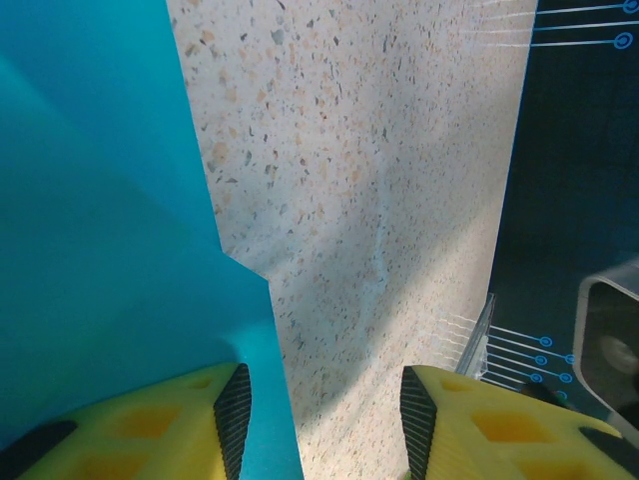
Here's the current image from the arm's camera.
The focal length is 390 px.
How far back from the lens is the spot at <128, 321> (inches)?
about 2.7 in
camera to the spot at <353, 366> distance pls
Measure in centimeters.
about 17.8 cm
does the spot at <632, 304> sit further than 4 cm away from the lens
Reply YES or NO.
YES
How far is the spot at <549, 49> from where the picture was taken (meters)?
about 0.492 m
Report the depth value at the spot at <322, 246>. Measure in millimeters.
about 132 mm
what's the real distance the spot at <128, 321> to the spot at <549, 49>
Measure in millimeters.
about 594 mm
